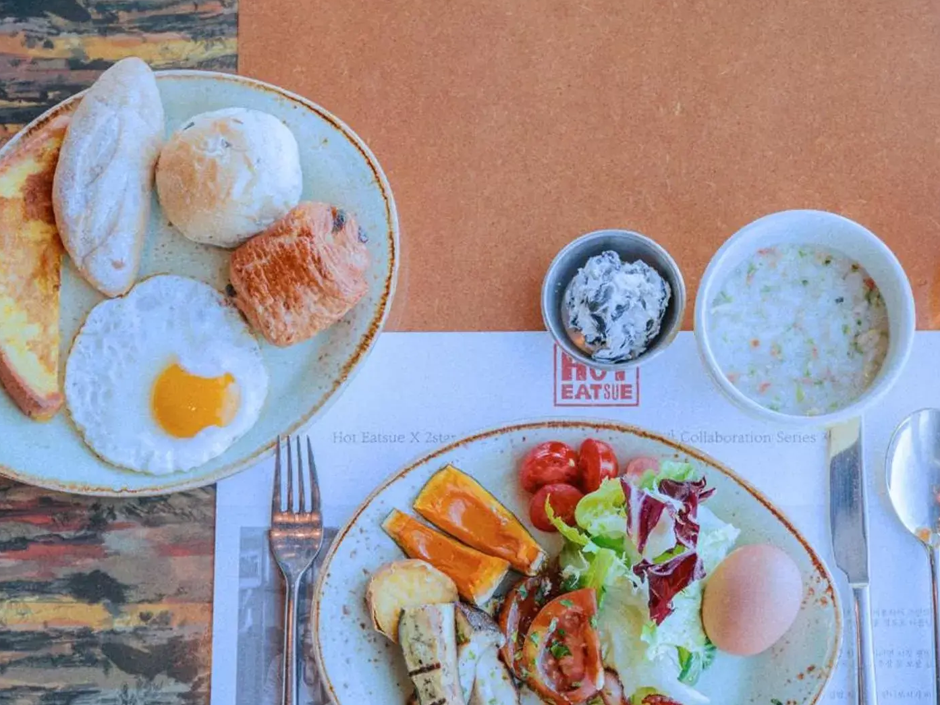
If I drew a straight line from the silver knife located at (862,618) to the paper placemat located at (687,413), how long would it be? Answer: 14 centimeters
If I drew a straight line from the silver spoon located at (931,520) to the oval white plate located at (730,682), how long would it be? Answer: 13 centimeters
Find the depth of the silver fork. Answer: 67 centimeters
